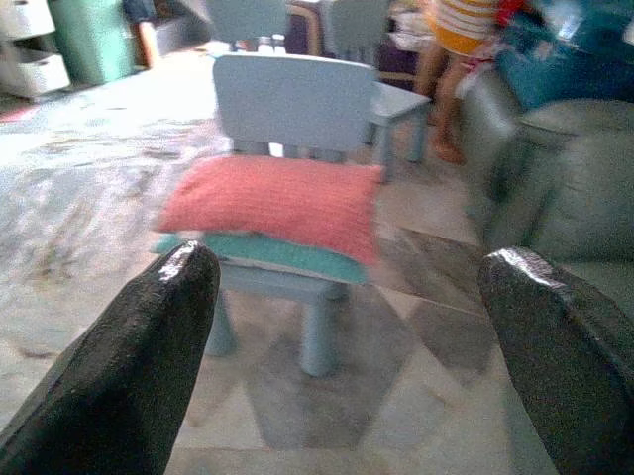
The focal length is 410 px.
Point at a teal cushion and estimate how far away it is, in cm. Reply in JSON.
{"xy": [259, 247], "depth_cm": 81.2}
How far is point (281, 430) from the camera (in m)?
0.882
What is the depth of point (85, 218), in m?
1.468
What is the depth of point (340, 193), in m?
0.795
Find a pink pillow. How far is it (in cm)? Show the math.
Pixel: (300, 202)
Opposite edges: (172, 195), (373, 215)
Span in the image = √((373 − 172)² + (215 − 195)²) = 202 px
True span ≈ 40.8 cm
Depth = focal length × true span / span in the image = 410 × 40.8 / 202 = 82.8 cm
